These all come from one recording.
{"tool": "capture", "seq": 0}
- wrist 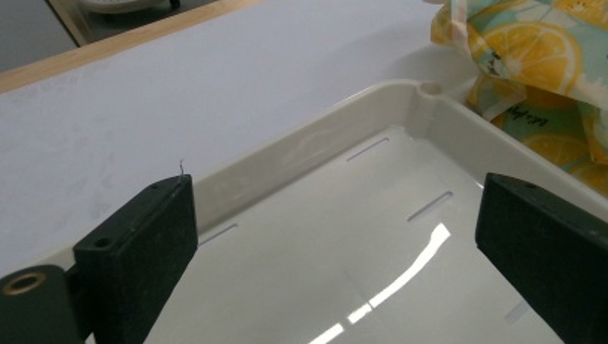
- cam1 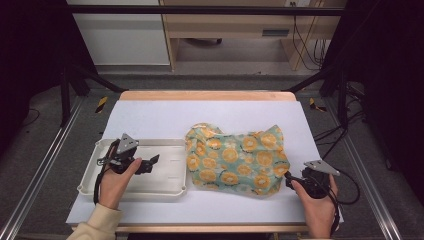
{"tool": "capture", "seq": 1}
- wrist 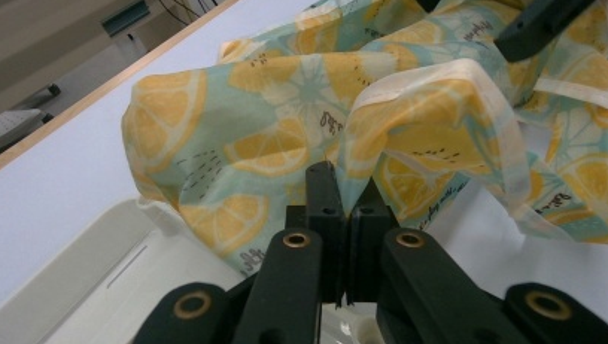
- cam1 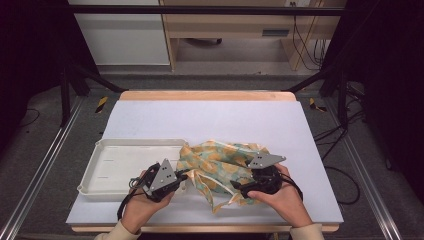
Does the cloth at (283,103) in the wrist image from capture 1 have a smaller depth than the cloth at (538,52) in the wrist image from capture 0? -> Yes.
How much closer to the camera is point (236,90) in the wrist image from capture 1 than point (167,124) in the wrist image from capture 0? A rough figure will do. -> 12 cm.
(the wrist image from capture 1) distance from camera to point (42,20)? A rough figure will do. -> Approx. 112 cm.
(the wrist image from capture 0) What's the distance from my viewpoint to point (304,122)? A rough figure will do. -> Approx. 19 cm.
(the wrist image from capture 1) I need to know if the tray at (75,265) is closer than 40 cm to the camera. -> Yes.
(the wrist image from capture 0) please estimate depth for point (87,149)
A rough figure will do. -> Approx. 24 cm.
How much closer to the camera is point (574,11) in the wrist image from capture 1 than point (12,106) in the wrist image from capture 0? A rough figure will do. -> 14 cm.
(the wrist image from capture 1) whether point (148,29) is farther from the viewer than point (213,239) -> Yes.
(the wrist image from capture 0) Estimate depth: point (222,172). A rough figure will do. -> Approx. 17 cm.
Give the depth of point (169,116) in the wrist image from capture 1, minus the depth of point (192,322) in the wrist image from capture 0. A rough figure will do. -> -4 cm.
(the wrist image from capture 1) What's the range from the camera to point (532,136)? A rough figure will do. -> Approx. 23 cm.
